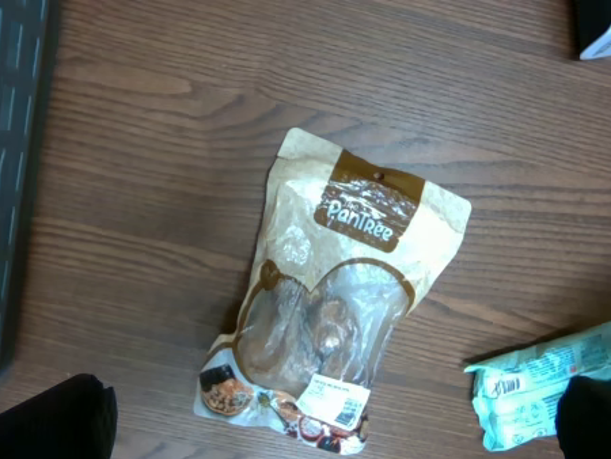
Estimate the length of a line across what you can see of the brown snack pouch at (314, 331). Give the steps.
Real size: about 21.4 cm
Opposite edges: (275, 429), (381, 169)
Apparent size = sqrt((381 - 275)^2 + (429 - 169)^2) = 281 px
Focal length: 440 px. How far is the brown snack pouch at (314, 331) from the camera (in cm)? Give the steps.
Depth = focal length * real size / apparent size = 440 * 21.4 / 281 = 33.5 cm
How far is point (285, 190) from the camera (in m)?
0.326
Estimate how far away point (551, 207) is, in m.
0.363
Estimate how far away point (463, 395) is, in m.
0.374
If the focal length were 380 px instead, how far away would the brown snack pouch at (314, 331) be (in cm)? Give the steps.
Depth = focal length * real size / apparent size = 380 * 21.4 / 281 = 28.9 cm
